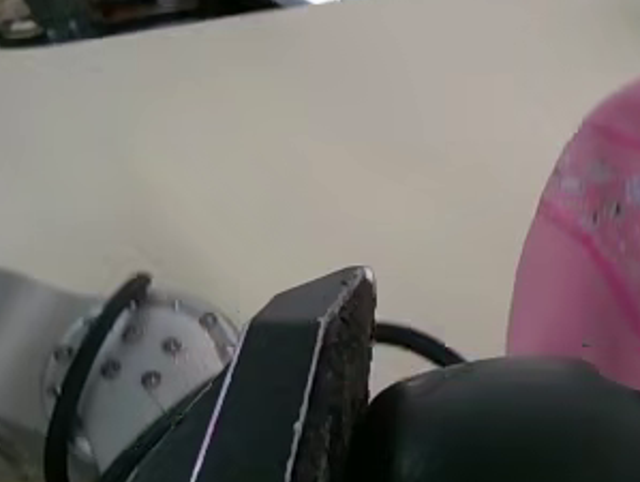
Query: Along the viewing direction, how far away is pixel (176, 390)?
Result: 10.1 inches
Query: Looking at this photo, what's the depth of pixel (193, 480)?
Result: 2.5 inches
Query: Is pixel (133, 375) nearer to the camera than pixel (589, 155), or the other way round?
Result: Pixel (133, 375)
Query: If I'm looking through this camera, how far away is pixel (397, 455)?
Result: 3.0 inches
Query: Distance of pixel (88, 352) from the lens?
Result: 10.0 inches
Query: Give the depth of pixel (578, 245) relative to the camera.
Result: 11.5 inches
